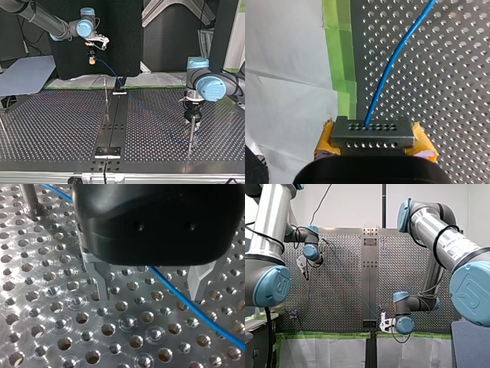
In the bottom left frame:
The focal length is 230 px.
The distance between the lens and the spot at [101, 349] is 6 inches.
The distance of the spot at [192, 357] from the metal post at pixel [30, 199] is about 7 inches.
Depth-wise, of the metal post at pixel [30, 199] and the spot at [236, 359], the nearer is the spot at [236, 359].
Measured from the camera, the spot at [119, 350] is 6 inches away.
The distance from the camera to the spot at [11, 307] is 6 inches.
The range from the camera to the spot at [212, 352] is 6 inches.
In the real scene, the spot at [236, 359] and the spot at [113, 353] are separated by 3 inches, point to point.
Between the spot at [212, 352] and the spot at [119, 350], the distance is 2 inches.
